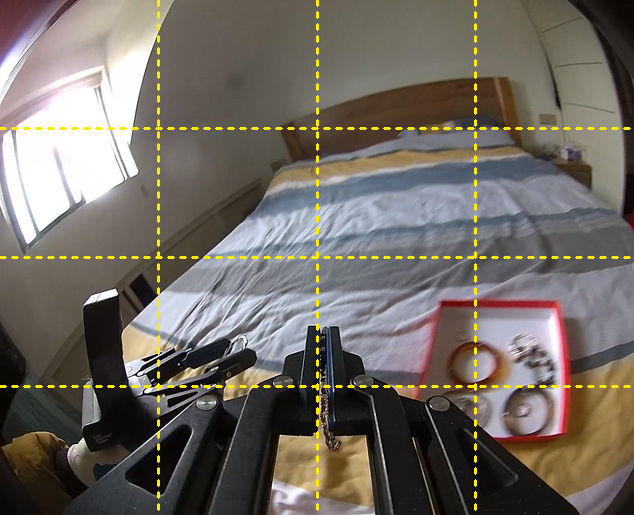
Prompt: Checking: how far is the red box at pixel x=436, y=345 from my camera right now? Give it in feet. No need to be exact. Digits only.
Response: 1

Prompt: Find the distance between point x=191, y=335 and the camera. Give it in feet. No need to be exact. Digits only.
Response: 2

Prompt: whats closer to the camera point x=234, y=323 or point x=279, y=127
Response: point x=234, y=323

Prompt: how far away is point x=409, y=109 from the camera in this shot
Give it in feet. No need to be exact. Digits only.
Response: 5

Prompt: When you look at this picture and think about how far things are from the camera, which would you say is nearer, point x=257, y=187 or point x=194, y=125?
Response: point x=194, y=125

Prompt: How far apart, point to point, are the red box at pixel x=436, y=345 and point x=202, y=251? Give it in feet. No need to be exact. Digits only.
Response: 6

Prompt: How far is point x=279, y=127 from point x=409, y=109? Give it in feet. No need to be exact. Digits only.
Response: 4

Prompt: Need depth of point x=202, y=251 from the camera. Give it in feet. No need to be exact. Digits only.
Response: 5

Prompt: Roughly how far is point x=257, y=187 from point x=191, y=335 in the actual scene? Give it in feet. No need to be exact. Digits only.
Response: 6

